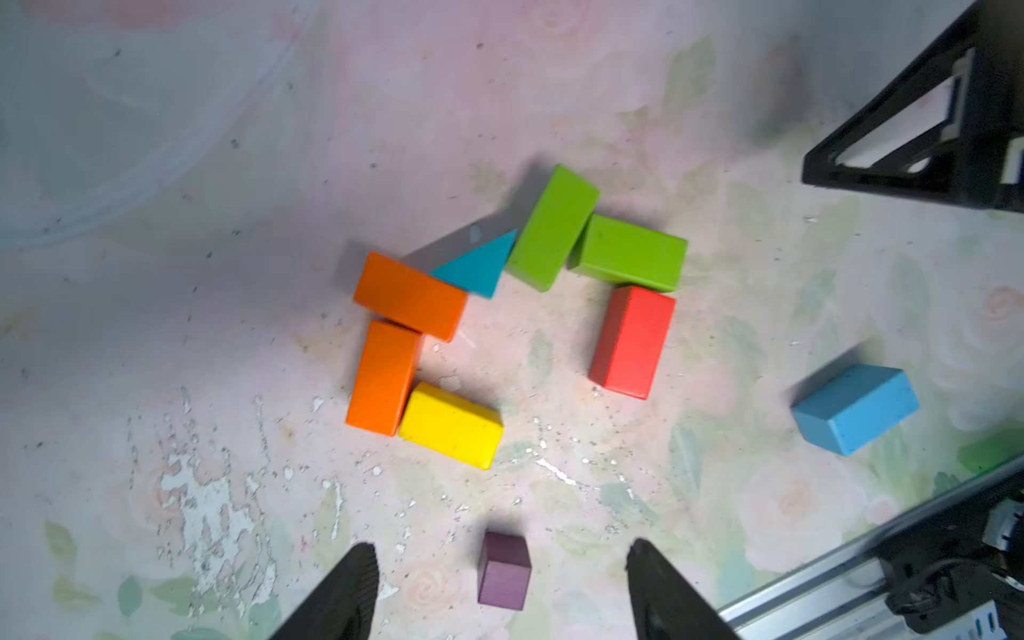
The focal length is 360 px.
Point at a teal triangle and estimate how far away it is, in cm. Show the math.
Pixel: (477, 268)
Edges: (472, 251), (494, 295)
Size in the image = sqrt((494 - 472)**2 + (295 - 251)**2) = 49 px
Actual size ~ 2.6 cm
Distance = focal length * actual size / size in the image = 360 * 2.6 / 49 = 19.1 cm
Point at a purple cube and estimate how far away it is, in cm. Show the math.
Pixel: (502, 571)
Edges: (478, 566), (530, 575)
Size in the image = sqrt((530 - 478)**2 + (575 - 566)**2) = 53 px
Actual size ~ 3.2 cm
Distance = focal length * actual size / size in the image = 360 * 3.2 / 53 = 21.7 cm
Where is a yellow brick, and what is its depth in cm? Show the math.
Pixel: (449, 426)
Edges: (406, 407), (498, 444)
Size in the image = sqrt((498 - 406)**2 + (444 - 407)**2) = 99 px
Actual size ~ 5.8 cm
Distance = focal length * actual size / size in the image = 360 * 5.8 / 99 = 21.1 cm
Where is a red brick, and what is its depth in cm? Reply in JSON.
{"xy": [631, 342], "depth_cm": 21.0}
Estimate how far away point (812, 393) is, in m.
0.251
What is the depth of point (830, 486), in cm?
25.8
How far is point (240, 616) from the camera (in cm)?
23.8
